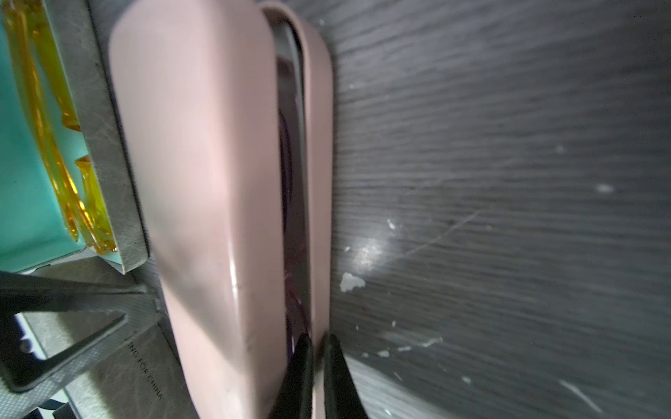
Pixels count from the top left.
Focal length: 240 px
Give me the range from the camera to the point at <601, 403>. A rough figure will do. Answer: It's roughly 0.06 m from the lens.
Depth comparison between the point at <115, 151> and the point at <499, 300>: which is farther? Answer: That's the point at <115, 151>.
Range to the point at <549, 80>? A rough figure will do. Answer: 0.05 m, roughly.
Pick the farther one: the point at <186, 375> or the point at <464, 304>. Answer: The point at <186, 375> is more distant.
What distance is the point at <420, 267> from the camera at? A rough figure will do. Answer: 0.07 m, roughly.
